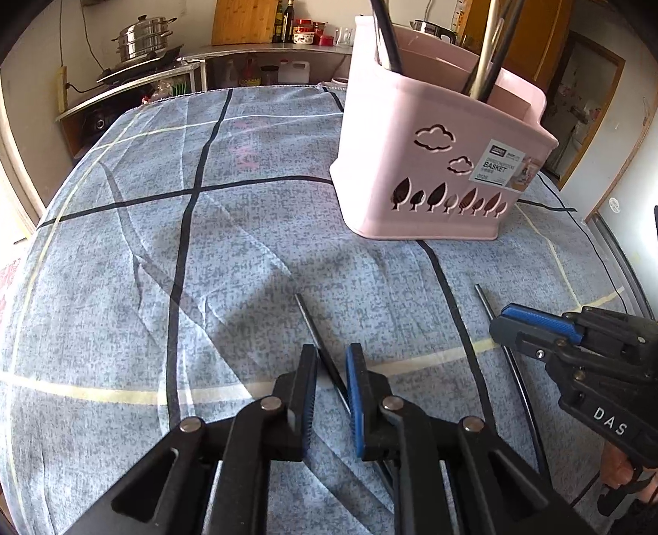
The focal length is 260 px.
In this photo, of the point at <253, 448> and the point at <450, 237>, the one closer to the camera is the point at <253, 448>.
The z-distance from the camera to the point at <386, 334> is 13.6 centimetres.
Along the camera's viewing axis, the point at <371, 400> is 7.8 centimetres out.
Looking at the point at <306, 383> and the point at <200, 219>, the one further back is the point at <200, 219>.
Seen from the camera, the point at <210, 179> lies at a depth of 19.5 centimetres.
